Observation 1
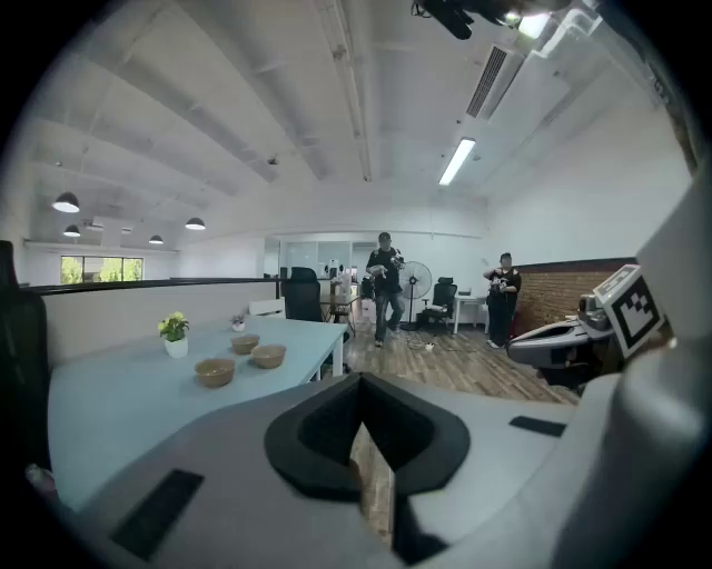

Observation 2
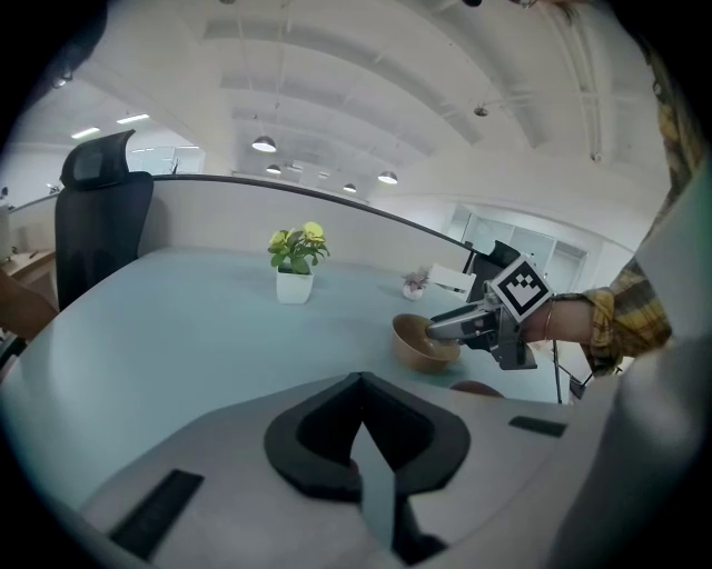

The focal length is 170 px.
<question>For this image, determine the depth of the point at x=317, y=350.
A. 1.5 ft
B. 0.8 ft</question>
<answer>B</answer>
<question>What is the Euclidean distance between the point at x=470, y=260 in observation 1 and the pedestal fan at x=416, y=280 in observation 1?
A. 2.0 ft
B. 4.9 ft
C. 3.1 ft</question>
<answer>B</answer>
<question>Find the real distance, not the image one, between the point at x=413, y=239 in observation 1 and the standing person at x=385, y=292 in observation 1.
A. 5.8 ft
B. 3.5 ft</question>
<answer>A</answer>
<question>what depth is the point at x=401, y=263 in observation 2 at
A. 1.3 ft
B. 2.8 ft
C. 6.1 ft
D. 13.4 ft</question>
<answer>B</answer>
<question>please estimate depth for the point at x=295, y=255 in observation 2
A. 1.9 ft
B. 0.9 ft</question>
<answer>B</answer>
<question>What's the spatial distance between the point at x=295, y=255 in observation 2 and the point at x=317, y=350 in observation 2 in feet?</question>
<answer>0.5 ft</answer>
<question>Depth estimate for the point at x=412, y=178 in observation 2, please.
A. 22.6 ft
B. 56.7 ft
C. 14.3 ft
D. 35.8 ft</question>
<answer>C</answer>
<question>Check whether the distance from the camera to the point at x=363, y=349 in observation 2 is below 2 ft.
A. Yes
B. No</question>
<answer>A</answer>
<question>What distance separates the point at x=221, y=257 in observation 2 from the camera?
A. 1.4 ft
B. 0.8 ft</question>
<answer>A</answer>
